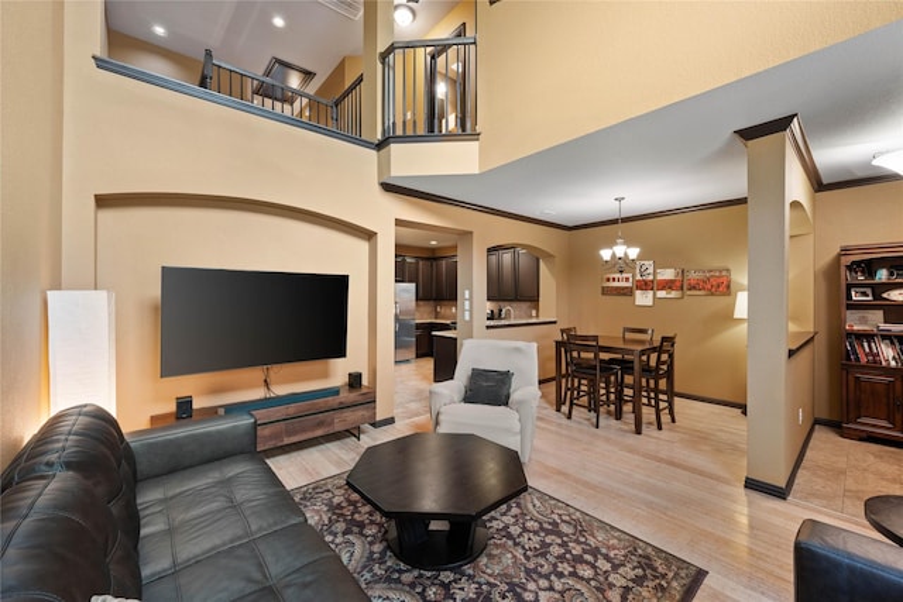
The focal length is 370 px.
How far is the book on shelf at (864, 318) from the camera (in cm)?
380.5
